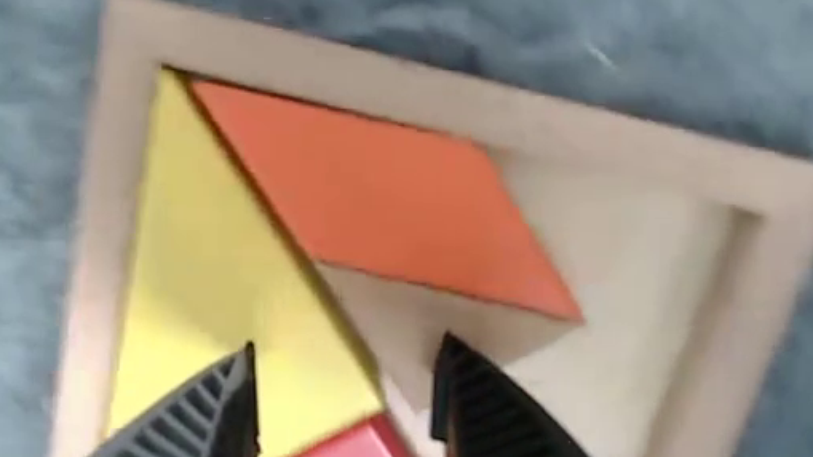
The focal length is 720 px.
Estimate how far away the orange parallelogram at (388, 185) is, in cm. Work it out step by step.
Physical size ≈ 2.6 cm
Edges: (368, 273), (403, 125)
Size in the image = √((403 − 368)² + (273 − 125)²) = 152 px
Distance from the camera = focal length × physical size / size in the image = 720 × 2.6 / 152 = 12.3 cm
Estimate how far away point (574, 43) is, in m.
0.120
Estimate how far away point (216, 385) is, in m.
0.113
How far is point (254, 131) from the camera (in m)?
0.121
